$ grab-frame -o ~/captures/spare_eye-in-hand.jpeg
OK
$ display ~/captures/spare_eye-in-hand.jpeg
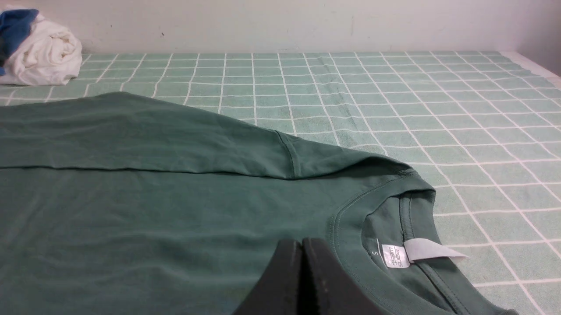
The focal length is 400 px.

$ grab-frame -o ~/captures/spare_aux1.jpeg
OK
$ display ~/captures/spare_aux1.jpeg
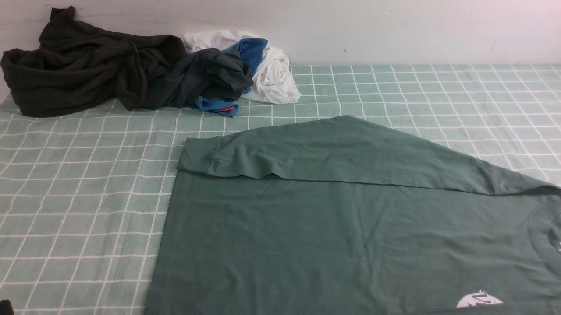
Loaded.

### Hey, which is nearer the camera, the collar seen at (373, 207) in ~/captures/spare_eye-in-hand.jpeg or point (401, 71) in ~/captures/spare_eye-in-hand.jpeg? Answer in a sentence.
That would be the collar seen at (373, 207) in ~/captures/spare_eye-in-hand.jpeg.

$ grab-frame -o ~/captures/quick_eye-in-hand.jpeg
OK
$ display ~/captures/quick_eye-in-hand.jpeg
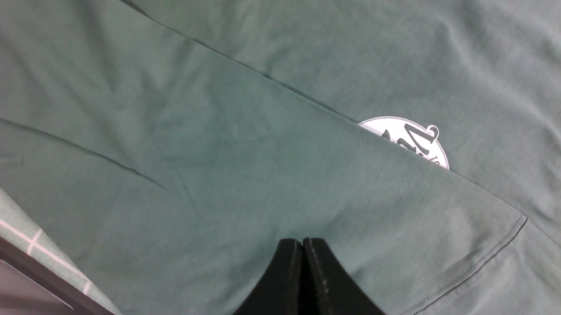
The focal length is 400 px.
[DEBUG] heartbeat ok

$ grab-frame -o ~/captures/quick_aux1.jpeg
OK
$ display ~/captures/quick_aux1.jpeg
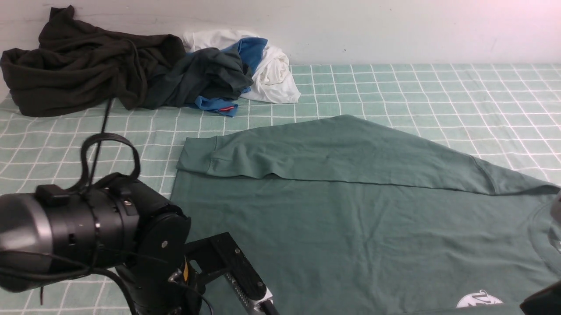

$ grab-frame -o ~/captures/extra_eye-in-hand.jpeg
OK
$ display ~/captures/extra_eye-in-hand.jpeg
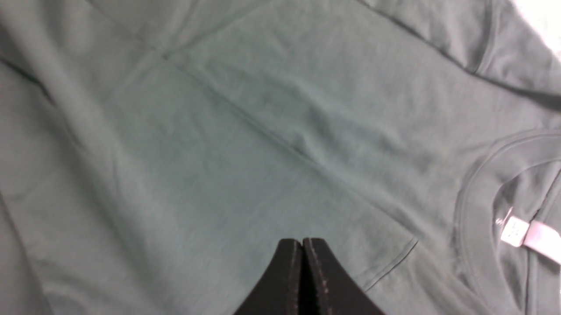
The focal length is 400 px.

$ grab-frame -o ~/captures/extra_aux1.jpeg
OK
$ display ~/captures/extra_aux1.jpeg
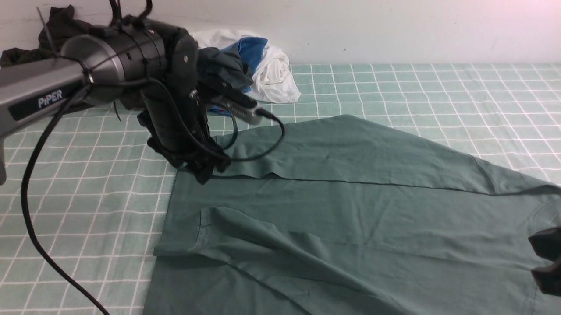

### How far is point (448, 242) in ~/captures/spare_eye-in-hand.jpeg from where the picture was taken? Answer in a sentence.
It's roughly 33.4 centimetres from the lens.

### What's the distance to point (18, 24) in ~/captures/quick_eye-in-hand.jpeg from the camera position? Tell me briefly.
27.9 centimetres from the camera.

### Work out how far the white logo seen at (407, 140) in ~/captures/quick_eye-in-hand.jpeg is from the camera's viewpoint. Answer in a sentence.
It's roughly 26.9 centimetres from the lens.

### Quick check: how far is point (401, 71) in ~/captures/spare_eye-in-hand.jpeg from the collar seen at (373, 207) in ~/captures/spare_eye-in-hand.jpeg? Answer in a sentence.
It comes to 38.8 centimetres.

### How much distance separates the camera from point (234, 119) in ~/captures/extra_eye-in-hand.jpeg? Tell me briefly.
Roughly 30.7 centimetres from the viewpoint.

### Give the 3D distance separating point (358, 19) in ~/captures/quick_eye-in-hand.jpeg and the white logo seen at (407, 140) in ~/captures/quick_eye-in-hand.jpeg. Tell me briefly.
approx 8.8 centimetres

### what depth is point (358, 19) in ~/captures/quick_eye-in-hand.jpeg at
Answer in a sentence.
It's roughly 27.1 centimetres from the lens.

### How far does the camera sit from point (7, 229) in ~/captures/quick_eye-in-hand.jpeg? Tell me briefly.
Estimated at 27.5 centimetres.

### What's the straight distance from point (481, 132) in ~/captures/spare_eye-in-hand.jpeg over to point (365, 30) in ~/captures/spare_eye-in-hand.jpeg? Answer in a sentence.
I'd say 33.2 centimetres.

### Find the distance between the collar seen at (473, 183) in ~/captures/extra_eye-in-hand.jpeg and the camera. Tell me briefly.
About 32.1 centimetres.

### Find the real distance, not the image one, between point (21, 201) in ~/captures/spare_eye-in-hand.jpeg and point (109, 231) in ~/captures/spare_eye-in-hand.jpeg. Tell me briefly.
About 10.0 centimetres.

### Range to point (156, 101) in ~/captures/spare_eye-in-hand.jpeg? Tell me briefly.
Maybe 52.5 centimetres.

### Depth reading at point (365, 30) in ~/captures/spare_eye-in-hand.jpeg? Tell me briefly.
Around 73.9 centimetres.

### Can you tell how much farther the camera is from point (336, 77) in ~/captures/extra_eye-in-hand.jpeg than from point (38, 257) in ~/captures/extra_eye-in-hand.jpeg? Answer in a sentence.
It's 5.8 centimetres farther away.

